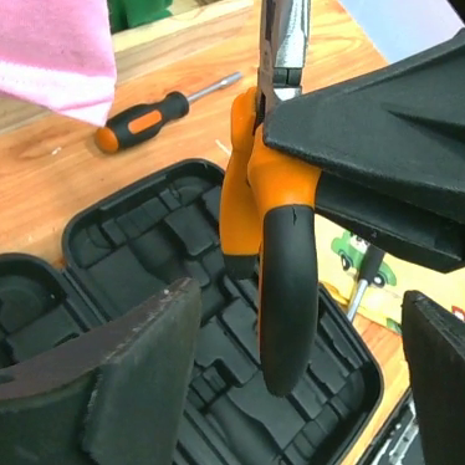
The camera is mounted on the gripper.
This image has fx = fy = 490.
### To sit in the horizontal centre of the image, should the black-handled screwdriver @ (x=372, y=260) move right or left?
left

### To get to the black-handled screwdriver @ (x=372, y=260), does the case @ (x=250, y=445) need to travel up or down in the frame?
up

### Gripper needs to line up with the small screwdriver @ (x=139, y=122). Right or left?
left

